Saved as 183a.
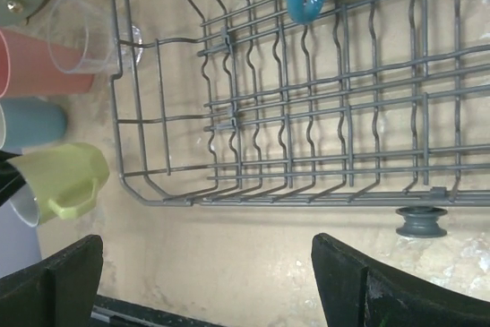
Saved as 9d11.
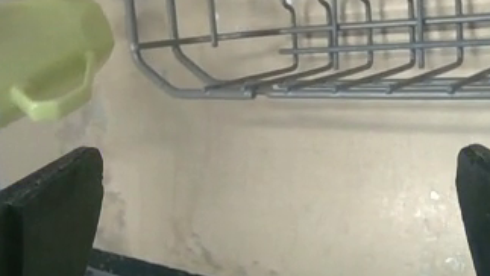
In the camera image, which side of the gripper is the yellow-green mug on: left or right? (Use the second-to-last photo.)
left
